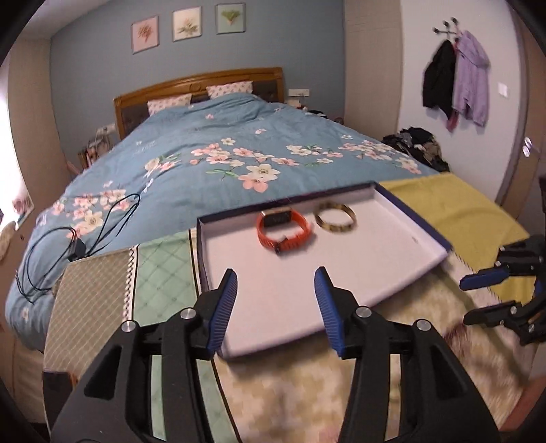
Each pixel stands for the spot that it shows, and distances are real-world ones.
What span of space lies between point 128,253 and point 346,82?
2.83 m

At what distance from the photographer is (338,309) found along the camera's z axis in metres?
0.08

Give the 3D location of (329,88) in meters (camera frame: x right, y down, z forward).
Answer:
(0.673, -1.622, 2.180)

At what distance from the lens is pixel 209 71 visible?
1.68 m

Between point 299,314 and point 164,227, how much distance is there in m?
0.33

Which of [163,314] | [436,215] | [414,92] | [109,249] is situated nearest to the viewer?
[163,314]

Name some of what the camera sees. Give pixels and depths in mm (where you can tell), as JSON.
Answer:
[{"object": "brown-and-gold bangle", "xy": [335, 217]}, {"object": "orange watch band", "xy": [285, 232]}, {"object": "black cable", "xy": [78, 245]}, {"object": "blue floral duvet", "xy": [222, 160], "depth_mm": 613}]

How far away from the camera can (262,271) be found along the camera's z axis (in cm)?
23.0

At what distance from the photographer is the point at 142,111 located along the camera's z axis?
157.9 centimetres

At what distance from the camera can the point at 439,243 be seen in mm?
226

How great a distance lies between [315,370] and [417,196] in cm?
36.4

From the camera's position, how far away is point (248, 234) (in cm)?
27.8

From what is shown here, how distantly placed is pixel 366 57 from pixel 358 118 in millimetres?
793

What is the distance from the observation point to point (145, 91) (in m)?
1.50

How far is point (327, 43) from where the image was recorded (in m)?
1.79

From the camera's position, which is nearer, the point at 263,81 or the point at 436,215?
the point at 436,215

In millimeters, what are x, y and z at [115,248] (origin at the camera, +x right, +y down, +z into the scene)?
(-343, 63, 354)

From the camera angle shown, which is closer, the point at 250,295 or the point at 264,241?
the point at 250,295
